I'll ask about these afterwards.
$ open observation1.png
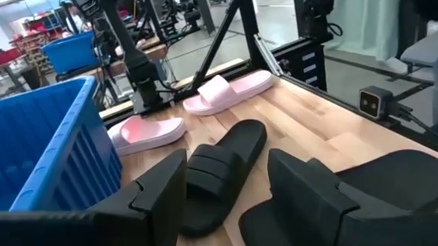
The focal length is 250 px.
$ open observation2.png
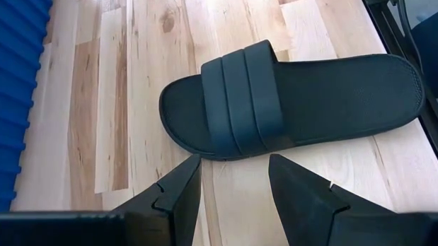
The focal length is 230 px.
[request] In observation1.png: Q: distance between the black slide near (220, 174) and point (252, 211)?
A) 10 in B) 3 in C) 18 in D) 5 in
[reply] B)
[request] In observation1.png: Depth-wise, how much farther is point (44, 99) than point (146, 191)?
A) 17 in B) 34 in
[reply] A)
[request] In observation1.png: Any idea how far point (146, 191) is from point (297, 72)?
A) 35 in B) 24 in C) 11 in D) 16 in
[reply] A)
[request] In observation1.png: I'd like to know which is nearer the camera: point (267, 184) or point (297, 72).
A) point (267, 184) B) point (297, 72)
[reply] A)
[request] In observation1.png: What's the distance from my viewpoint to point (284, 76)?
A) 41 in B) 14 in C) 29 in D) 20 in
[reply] C)
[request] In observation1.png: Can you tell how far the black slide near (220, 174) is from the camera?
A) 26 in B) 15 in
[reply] B)
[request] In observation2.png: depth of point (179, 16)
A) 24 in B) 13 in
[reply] B)
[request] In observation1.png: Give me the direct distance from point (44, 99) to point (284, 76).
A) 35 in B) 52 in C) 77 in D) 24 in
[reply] D)
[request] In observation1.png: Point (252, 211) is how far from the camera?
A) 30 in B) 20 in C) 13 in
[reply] C)
